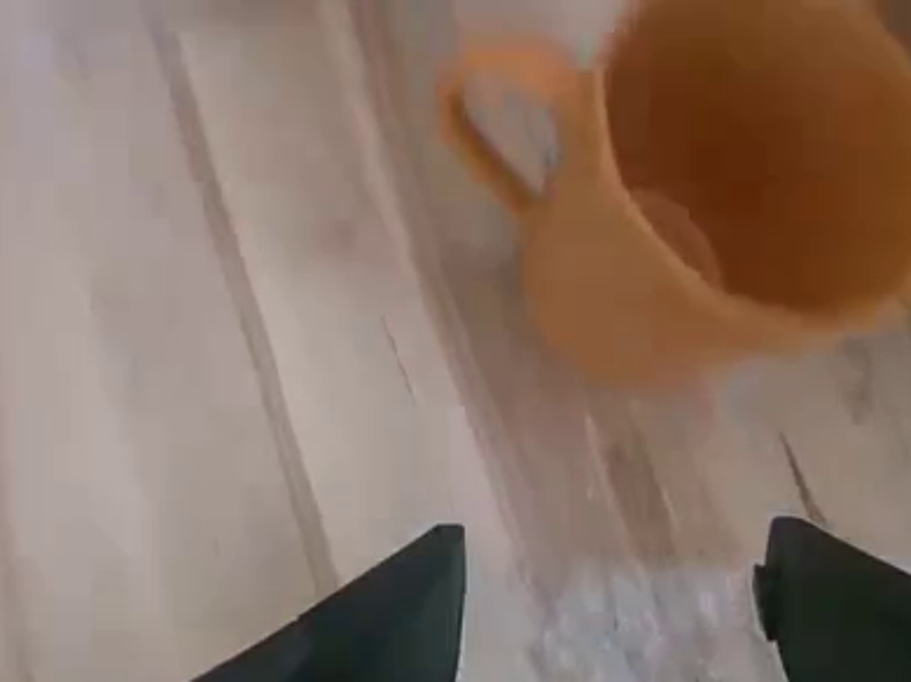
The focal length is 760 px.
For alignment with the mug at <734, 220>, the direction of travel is right.
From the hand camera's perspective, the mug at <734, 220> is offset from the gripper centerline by 3.0 cm up.
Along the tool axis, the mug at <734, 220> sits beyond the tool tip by 15.4 cm.
